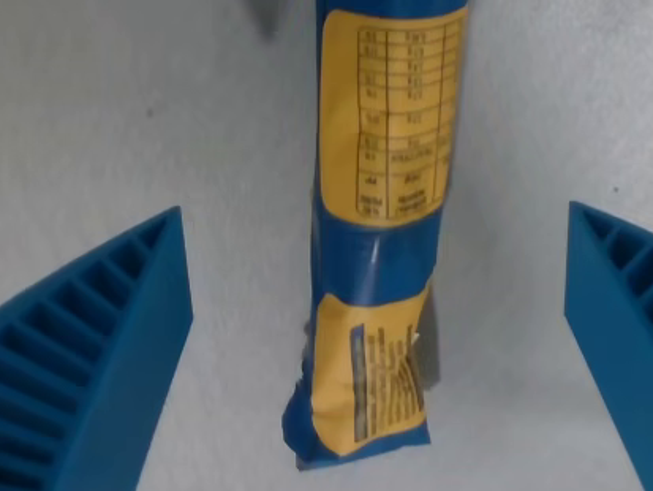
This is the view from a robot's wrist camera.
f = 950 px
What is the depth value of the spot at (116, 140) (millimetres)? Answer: 252 mm
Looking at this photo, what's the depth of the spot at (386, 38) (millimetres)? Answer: 200 mm
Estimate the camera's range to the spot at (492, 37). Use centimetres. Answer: 23.6 cm
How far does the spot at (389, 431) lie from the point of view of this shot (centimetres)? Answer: 26.0 cm
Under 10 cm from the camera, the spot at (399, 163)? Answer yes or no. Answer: No
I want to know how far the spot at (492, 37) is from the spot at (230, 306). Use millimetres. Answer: 105 mm
